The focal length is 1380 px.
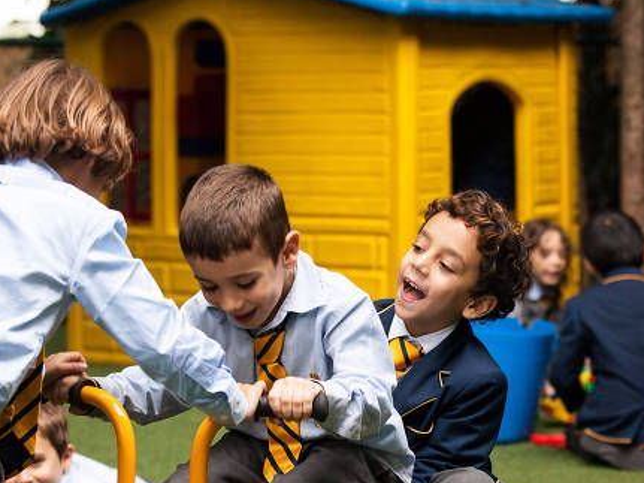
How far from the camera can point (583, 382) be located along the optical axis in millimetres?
6264

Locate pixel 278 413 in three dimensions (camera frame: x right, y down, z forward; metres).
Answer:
(-0.08, 0.30, 2.38)

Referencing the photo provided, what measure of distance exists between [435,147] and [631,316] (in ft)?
5.40

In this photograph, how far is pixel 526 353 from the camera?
5.49 meters

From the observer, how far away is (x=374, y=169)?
6.69m

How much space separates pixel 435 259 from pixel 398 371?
26 cm

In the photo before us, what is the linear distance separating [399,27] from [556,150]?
3.98 ft

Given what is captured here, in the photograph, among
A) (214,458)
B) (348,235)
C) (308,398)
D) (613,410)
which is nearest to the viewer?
(308,398)

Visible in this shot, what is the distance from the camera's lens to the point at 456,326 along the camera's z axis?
3.08 meters

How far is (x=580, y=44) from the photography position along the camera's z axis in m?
9.94

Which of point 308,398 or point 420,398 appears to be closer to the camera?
point 308,398

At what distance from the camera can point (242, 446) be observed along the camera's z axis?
9.40 feet

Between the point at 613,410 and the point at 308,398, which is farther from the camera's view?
the point at 613,410

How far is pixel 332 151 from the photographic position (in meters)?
6.83

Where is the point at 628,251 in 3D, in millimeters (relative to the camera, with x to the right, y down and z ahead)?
(1193, 42, 5414)

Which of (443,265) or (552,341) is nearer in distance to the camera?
(443,265)

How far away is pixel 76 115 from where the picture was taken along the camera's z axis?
2542 mm

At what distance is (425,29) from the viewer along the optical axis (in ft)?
21.8

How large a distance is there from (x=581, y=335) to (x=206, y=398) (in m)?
3.23

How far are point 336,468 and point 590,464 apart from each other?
298cm

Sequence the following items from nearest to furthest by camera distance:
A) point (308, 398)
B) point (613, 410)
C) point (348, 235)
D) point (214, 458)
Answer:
point (308, 398)
point (214, 458)
point (613, 410)
point (348, 235)

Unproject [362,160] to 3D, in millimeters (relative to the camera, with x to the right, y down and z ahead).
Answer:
(196, -393, 6733)

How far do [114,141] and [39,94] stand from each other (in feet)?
0.53
